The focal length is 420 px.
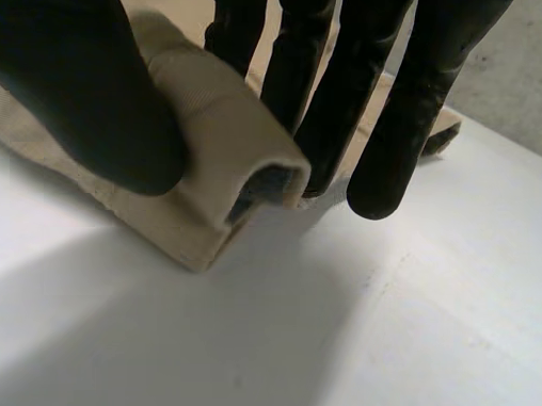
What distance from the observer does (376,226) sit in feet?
0.720

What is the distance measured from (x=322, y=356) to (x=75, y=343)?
74 mm

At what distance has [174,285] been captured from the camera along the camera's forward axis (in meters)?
0.135

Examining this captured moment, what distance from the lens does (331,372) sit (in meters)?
0.130

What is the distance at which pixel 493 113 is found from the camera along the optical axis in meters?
0.637

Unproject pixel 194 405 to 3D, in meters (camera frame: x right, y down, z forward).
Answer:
(-0.019, 0.051, 0.104)

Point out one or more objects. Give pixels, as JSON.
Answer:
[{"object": "shorts", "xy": [216, 145]}]

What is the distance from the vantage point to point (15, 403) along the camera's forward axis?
0.091m

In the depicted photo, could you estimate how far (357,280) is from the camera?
0.175 metres

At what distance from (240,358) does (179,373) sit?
1.9cm

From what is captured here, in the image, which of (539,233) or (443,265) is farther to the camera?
(539,233)

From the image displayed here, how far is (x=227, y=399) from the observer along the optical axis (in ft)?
0.358

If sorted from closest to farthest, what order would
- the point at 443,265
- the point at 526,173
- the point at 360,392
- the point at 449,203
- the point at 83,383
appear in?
the point at 83,383, the point at 360,392, the point at 443,265, the point at 449,203, the point at 526,173

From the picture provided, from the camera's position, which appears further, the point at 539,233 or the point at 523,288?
the point at 539,233

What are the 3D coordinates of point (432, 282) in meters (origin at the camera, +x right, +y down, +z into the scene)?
(0.074, 0.037, 0.198)

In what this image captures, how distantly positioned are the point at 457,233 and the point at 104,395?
217 mm

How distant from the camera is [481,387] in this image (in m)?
0.153

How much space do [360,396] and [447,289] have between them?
0.091 meters
